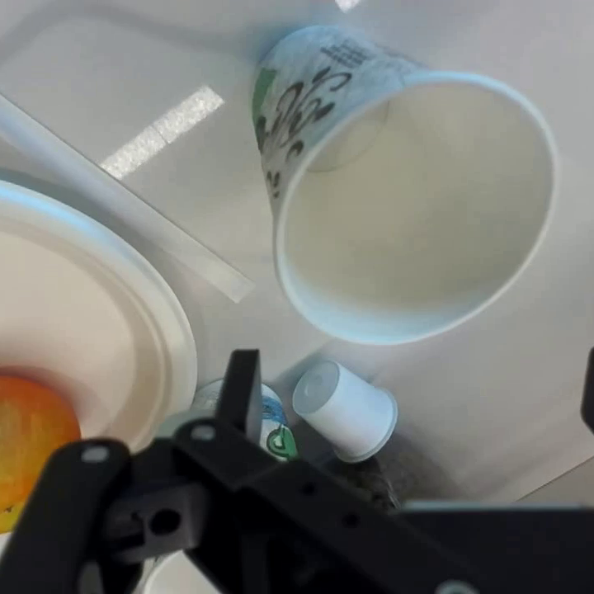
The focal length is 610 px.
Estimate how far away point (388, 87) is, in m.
0.146
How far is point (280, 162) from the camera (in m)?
0.168
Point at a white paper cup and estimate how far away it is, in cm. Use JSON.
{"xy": [409, 162], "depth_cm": 26.3}
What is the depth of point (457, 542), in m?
0.088
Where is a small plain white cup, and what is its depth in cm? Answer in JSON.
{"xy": [346, 407], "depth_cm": 34.7}
